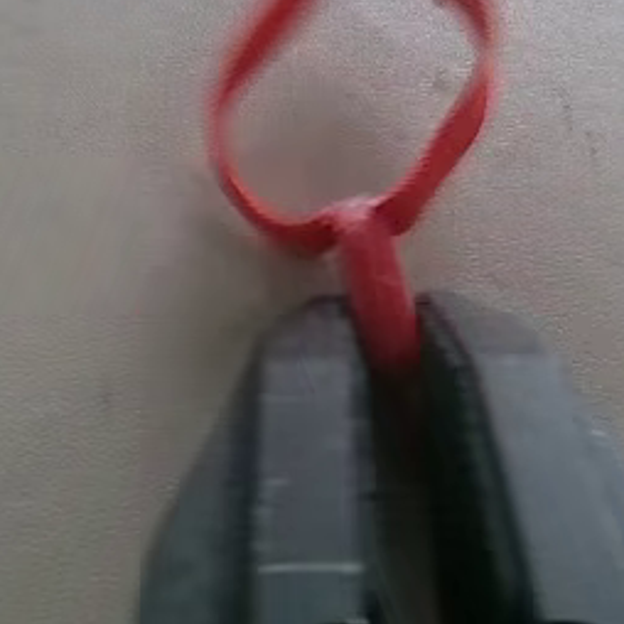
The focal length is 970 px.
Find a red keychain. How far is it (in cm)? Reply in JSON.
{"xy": [359, 227], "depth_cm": 9.8}
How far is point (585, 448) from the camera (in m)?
0.070
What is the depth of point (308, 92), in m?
0.108
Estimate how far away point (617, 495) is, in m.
0.066
